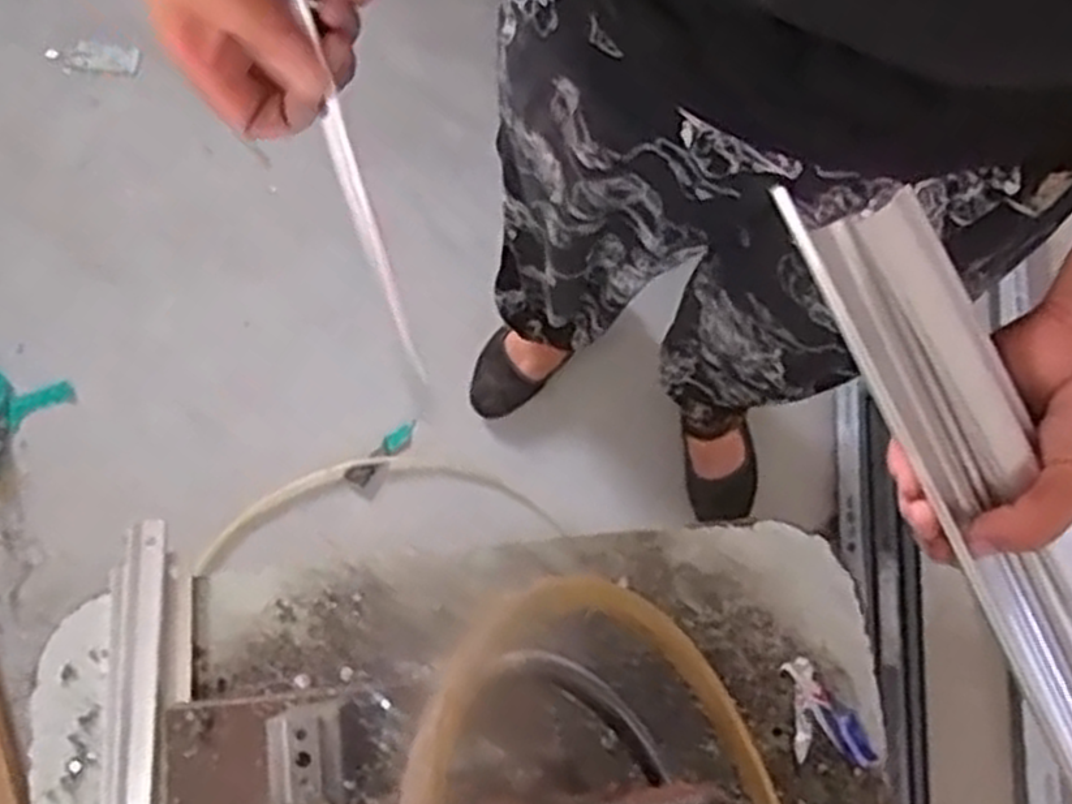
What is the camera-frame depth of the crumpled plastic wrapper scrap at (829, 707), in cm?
50.8
